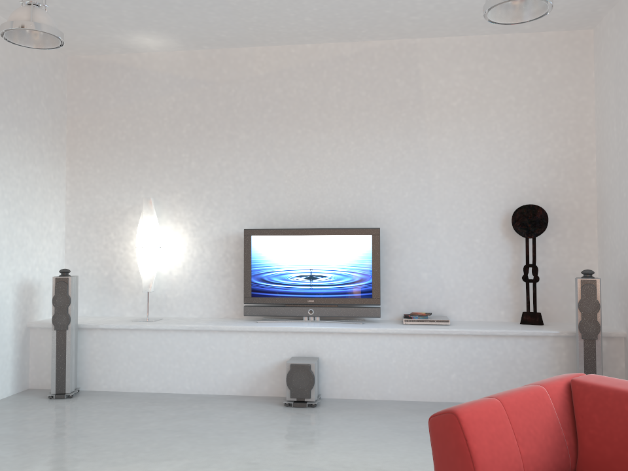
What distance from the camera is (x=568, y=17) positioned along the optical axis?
5388mm

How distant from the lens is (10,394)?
540 cm

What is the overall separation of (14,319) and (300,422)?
2956 mm

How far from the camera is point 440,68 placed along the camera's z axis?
5.85 meters

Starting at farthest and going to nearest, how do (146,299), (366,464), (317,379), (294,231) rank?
(146,299) > (294,231) > (317,379) > (366,464)

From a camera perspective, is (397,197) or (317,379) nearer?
(317,379)

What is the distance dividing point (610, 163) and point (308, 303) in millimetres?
3074

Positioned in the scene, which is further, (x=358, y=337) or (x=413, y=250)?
(x=413, y=250)

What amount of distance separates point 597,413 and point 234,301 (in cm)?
408

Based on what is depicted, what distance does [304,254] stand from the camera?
5.73 metres

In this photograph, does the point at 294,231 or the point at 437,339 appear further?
the point at 294,231

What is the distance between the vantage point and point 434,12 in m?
5.26

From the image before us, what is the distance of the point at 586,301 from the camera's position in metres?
4.70

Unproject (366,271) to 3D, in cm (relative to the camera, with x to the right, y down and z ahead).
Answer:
(51, 35, 565)

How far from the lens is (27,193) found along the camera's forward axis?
18.6 feet

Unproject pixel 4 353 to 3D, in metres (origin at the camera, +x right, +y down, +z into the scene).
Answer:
(-2.85, 1.09, 5.33)

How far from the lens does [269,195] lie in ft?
19.8

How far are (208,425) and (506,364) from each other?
2.60m

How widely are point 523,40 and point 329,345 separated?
354 cm

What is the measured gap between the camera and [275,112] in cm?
606

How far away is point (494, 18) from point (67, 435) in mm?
4057

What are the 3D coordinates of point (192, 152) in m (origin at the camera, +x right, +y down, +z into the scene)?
(-1.29, -0.88, 6.16)

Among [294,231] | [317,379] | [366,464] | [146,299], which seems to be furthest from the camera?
[146,299]
